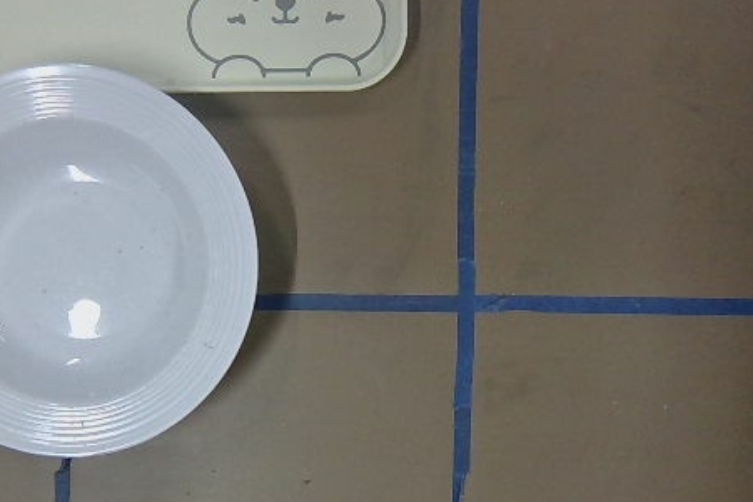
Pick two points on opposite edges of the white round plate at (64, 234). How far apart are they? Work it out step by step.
Actual size ≈ 22.2 cm
Opposite edges: (65, 65), (65, 456)
Size in pixels = 456 - 65 = 391 px
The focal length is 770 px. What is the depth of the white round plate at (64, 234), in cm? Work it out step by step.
Distance from the camera = focal length · actual size / size in pixels = 770 · 22.2 / 391 = 43.7 cm
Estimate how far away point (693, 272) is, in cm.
45.3
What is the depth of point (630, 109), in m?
0.449
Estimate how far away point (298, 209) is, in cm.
46.1
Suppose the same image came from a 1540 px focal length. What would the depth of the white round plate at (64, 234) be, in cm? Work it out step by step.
Distance from the camera = focal length · actual size / size in pixels = 1540 · 22.2 / 391 = 87.4 cm
